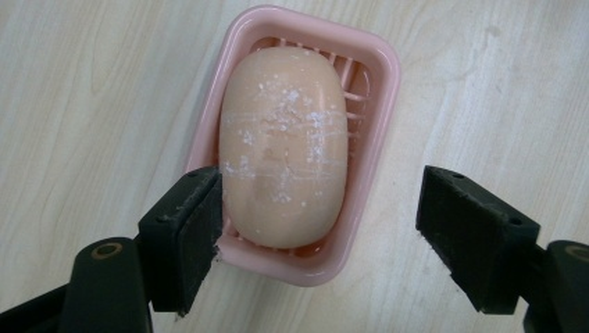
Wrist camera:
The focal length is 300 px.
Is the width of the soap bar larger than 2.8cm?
Yes.
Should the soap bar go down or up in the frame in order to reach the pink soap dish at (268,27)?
Up.
